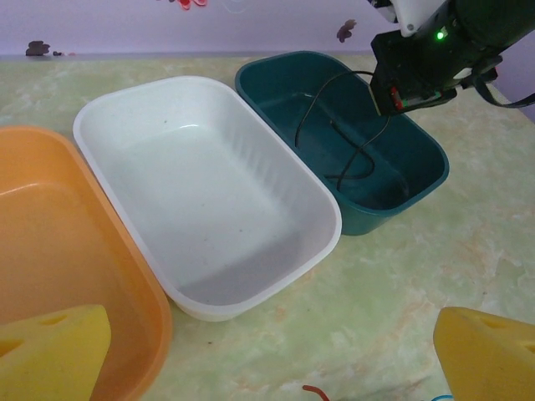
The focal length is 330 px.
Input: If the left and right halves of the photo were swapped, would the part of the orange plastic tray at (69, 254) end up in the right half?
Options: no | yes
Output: yes
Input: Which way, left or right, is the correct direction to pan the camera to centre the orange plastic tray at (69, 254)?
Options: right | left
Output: left
